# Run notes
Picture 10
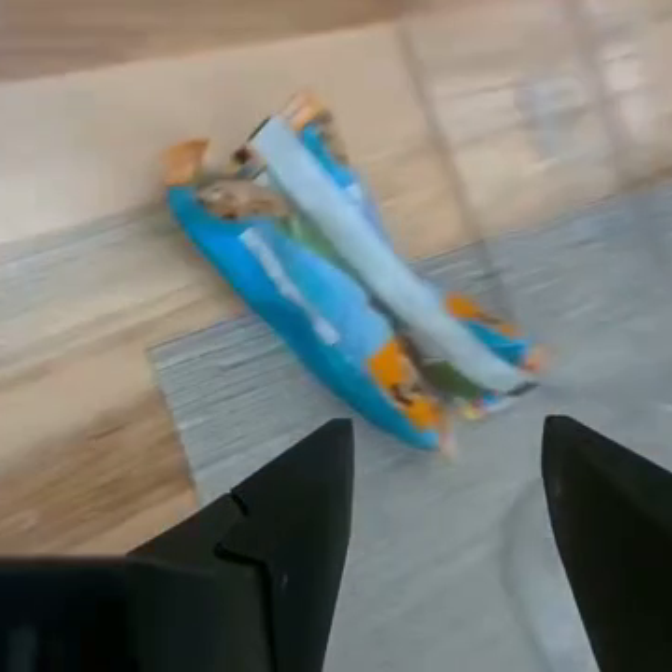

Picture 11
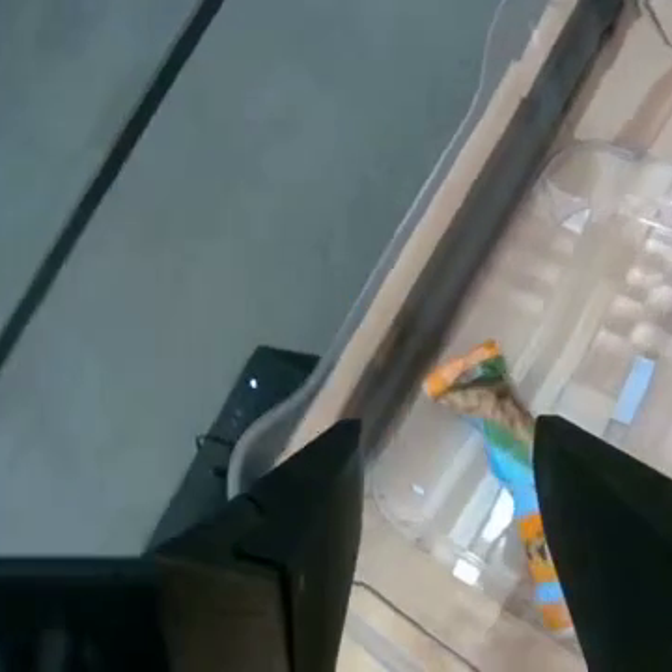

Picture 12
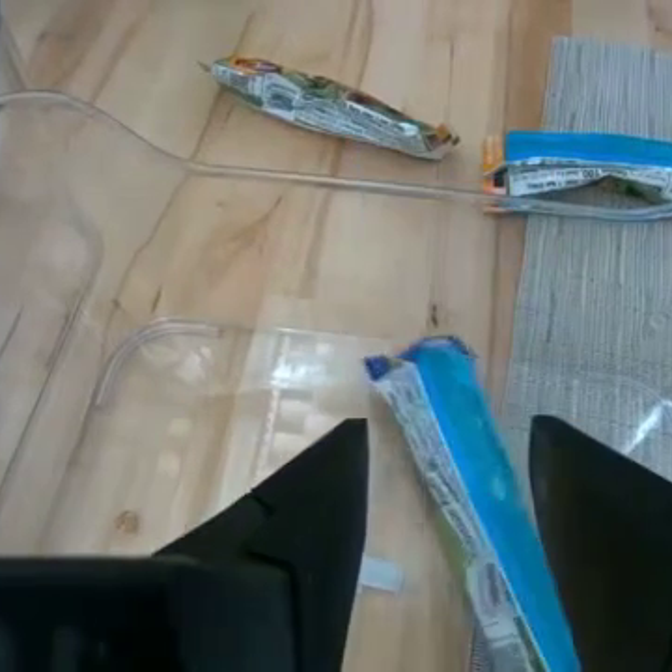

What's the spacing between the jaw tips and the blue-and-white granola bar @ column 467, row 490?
About 99 mm
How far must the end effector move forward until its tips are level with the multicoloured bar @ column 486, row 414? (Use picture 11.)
About 144 mm
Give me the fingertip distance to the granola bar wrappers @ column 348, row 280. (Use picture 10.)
About 106 mm
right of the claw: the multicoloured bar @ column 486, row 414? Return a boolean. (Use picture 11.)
True
